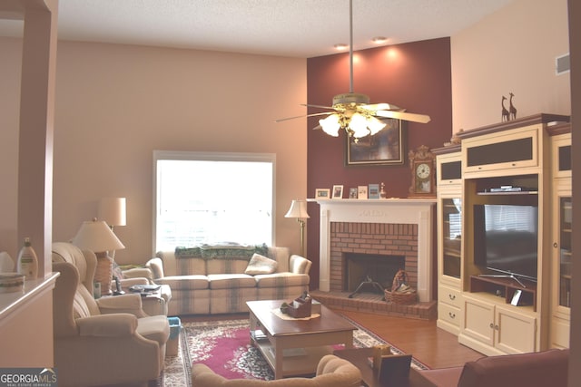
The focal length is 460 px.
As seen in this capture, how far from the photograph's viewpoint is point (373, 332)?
5113 mm

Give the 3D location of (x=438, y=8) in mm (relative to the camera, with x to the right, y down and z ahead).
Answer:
(1653, -2075, 5160)

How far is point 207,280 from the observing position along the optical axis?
19.0 feet

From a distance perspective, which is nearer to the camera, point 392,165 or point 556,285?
point 556,285

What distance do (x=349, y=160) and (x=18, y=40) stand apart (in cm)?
478

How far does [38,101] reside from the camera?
2.65 metres

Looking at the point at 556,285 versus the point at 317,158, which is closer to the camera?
the point at 556,285

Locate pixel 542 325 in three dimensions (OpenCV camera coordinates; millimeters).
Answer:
(2068, 1088, 3781)

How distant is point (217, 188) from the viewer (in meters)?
6.77

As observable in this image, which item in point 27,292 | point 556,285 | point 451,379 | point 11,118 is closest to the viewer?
point 27,292

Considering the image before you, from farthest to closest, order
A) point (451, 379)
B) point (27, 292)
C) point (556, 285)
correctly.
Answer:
1. point (556, 285)
2. point (451, 379)
3. point (27, 292)

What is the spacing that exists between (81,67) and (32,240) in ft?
14.6

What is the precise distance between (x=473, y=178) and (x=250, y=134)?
11.0 ft

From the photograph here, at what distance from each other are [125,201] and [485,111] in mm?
4746

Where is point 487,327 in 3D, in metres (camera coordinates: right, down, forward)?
(1.88, 1.28, 4.38)

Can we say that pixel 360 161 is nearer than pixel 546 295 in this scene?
No

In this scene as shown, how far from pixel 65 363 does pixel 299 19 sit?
432 cm

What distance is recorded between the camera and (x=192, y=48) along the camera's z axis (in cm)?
664

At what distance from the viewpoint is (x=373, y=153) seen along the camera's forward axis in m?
6.54

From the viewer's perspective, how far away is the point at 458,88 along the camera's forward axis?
19.4 ft

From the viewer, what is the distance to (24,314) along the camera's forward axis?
2207 millimetres

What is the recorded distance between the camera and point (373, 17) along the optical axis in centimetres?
542

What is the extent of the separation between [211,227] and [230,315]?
145 cm
